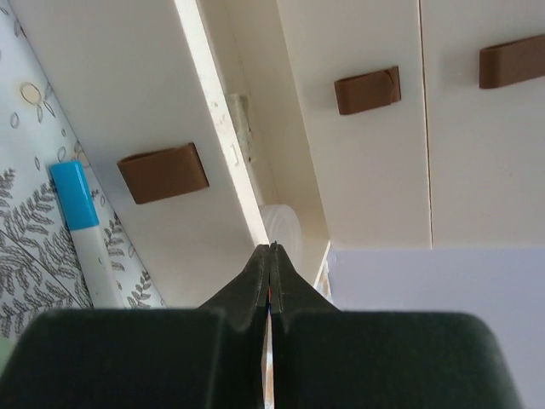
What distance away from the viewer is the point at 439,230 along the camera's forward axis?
238 millimetres

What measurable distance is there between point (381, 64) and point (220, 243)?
138 millimetres

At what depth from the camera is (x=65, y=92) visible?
0.15 m

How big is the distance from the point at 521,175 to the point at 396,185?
0.238 ft

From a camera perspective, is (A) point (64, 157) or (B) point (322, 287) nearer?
(A) point (64, 157)

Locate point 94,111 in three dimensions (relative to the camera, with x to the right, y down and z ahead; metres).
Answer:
(-0.078, -0.042, 0.145)

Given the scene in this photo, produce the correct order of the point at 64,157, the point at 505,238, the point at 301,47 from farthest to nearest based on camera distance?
the point at 505,238, the point at 301,47, the point at 64,157

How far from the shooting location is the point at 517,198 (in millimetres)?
209

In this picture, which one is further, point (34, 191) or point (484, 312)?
point (484, 312)

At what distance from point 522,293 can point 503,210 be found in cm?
36.3

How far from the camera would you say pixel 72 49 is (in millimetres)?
134

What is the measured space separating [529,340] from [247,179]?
57.4 centimetres

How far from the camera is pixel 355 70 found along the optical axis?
0.655ft

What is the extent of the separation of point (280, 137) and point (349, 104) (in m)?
0.10

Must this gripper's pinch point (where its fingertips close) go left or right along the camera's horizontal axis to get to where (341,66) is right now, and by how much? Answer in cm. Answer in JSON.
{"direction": "right", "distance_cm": 4.2}

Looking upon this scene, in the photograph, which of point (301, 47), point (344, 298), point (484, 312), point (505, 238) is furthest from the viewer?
point (344, 298)

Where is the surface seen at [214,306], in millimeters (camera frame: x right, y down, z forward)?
(-14, 23, 80)

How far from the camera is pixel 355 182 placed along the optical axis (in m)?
0.24

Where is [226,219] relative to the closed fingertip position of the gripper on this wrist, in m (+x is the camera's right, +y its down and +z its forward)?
(-0.020, -0.014, 0.004)

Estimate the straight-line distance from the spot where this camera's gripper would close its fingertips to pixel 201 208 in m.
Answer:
0.04

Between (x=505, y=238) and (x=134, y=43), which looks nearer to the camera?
(x=134, y=43)

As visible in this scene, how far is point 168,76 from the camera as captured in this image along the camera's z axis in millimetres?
128

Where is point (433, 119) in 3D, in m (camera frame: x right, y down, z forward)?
(0.097, -0.054, 0.201)

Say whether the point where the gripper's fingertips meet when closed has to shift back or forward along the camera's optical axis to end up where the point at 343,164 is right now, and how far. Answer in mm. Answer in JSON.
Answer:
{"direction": "forward", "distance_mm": 84}

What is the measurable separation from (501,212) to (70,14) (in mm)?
258

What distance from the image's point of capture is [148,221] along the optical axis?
0.17 m

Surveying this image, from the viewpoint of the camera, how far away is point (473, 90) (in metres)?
0.19
